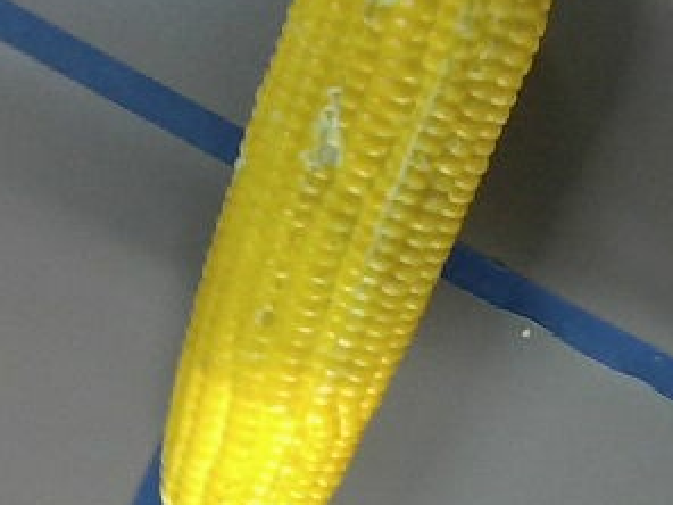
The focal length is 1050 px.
**Question:** Estimate the true distance between the point at column 671, row 253 and the point at column 630, row 381. Answer in inches.
**Answer:** 1.3 in

**Question:** The point at column 630, row 381 or the point at column 464, row 174, farther from camera?
**Answer:** the point at column 630, row 381

**Question:** Estimate depth: the point at column 233, row 71. Answer in inches.
**Answer:** 10.4 in

**Question:** What's the camera's distance to the point at column 671, row 253? Answer in inches.
**Answer:** 9.8 in

**Question:** Depth reading at the point at column 237, row 258? Answer in inches.
**Answer:** 9.0 in

**Question:** How much distance separates the camera from the point at column 319, row 285? Answer in inches.
**Answer:** 8.7 in

